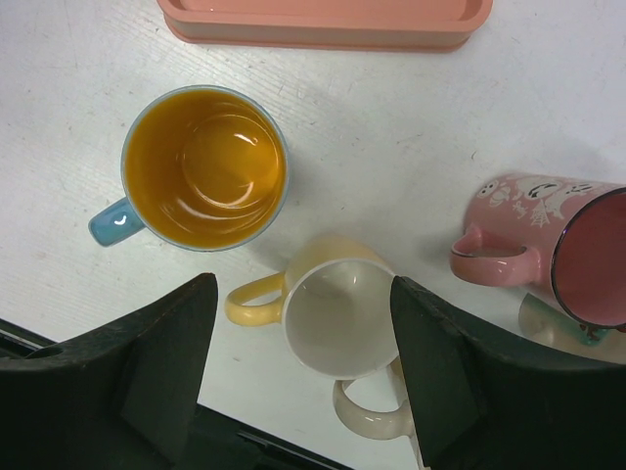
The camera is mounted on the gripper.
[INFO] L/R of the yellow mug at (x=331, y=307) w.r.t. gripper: Right.
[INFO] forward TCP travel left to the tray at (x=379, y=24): 19.0 cm.
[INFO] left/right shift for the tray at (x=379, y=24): 4.8 cm right.
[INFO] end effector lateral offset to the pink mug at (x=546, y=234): 14.2 cm right.
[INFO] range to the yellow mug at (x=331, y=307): 31.8 cm.
